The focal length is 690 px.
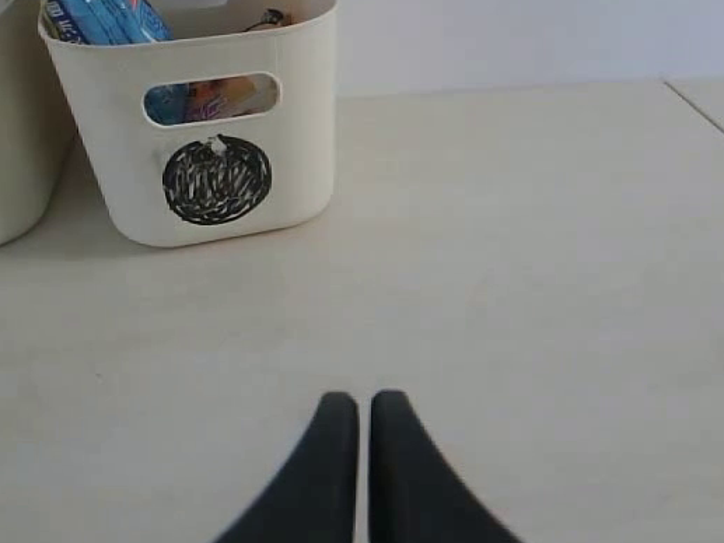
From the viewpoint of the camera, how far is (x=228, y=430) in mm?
347

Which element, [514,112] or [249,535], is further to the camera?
[514,112]

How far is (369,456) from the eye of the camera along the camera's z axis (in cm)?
10.3

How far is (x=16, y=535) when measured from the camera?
0.30m

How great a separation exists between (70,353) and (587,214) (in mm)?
349

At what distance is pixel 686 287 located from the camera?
423 mm

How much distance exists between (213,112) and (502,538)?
0.47 meters

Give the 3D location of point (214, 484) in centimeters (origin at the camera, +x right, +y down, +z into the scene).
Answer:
(-6.7, 9.8, 32.2)

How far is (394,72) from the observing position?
65.1cm

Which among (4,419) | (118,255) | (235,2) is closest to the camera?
(4,419)

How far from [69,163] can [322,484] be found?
55.2 cm

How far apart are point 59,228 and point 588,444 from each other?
0.38 metres

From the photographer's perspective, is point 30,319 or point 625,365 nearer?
point 625,365

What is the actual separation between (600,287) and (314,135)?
8.08 inches

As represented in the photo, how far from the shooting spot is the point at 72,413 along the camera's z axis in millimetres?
358

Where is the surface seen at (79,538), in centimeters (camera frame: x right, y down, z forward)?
(-12.1, 11.4, 30.4)

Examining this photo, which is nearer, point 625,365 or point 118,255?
point 625,365

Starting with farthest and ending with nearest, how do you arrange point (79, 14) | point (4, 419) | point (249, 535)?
1. point (79, 14)
2. point (4, 419)
3. point (249, 535)

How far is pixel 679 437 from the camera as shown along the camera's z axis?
0.33 metres

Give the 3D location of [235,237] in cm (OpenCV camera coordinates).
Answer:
(-8.7, -2.4, 47.9)

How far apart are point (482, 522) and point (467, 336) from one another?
1.048 ft

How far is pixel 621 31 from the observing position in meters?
0.64

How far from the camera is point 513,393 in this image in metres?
0.36
